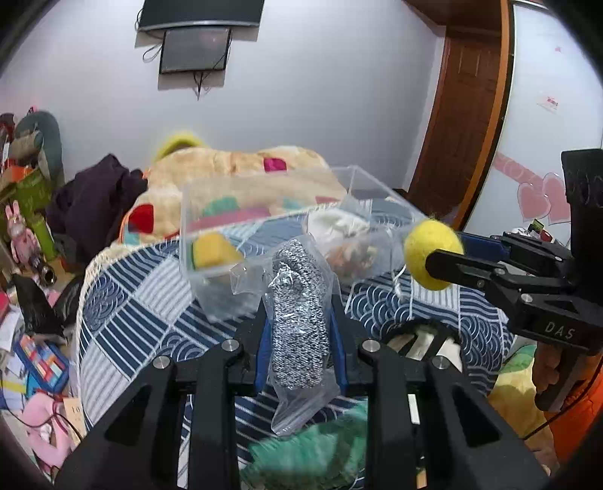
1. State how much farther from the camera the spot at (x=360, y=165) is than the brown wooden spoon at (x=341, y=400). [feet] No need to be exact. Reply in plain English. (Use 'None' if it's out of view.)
None
2. Determine whether the spot at (x=441, y=199) is positioned farther from the camera than the spot at (x=323, y=296).
Yes
3. Point to a yellow sponge. (Use 'None' if it's out of view.)
(x=214, y=254)
4. Is the gap between the camera and the spot at (x=136, y=223) smaller than 0.9 ft?
No
